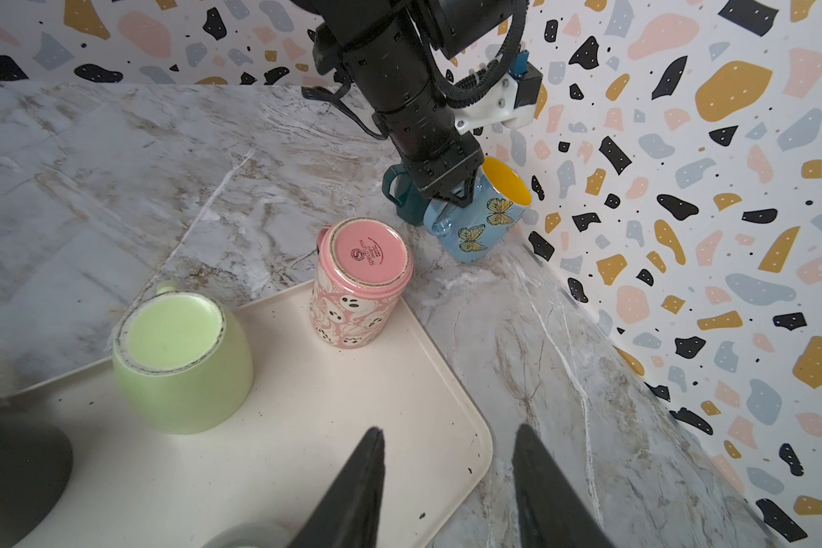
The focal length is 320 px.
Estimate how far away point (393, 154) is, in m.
0.60
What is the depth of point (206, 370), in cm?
21.8
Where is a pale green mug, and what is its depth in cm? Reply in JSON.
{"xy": [182, 352], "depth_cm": 21.1}
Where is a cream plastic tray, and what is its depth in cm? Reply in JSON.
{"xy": [157, 489], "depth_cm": 24.2}
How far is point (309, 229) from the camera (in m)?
0.43
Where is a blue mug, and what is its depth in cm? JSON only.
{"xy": [468, 229], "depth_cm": 40.6}
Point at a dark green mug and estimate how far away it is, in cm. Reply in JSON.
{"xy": [411, 203], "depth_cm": 47.1}
